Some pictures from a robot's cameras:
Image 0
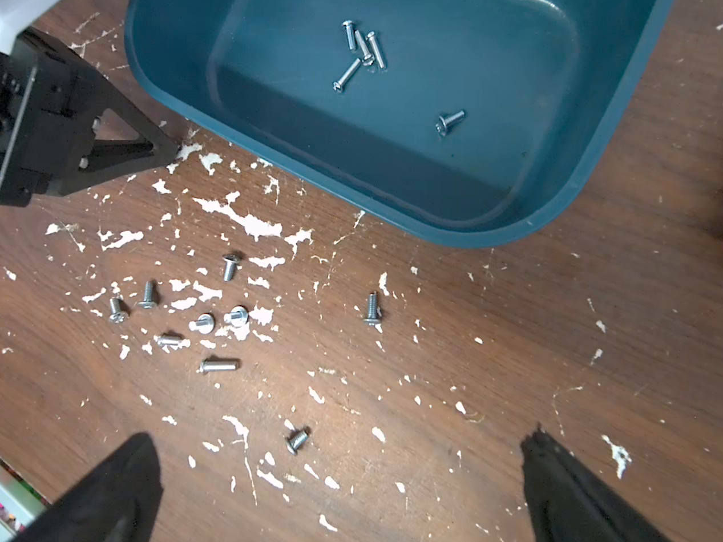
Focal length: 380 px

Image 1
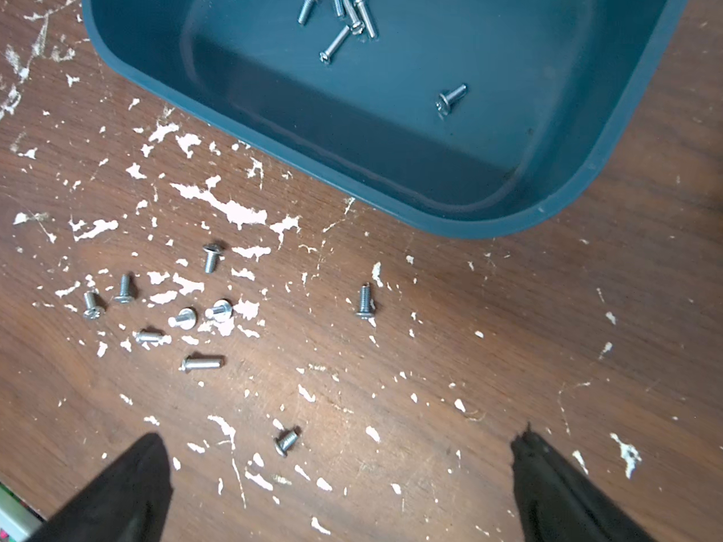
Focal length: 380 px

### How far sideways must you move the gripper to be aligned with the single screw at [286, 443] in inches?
Left 1.1 inches.

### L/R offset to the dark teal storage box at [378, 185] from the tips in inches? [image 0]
Right 0.9 inches.

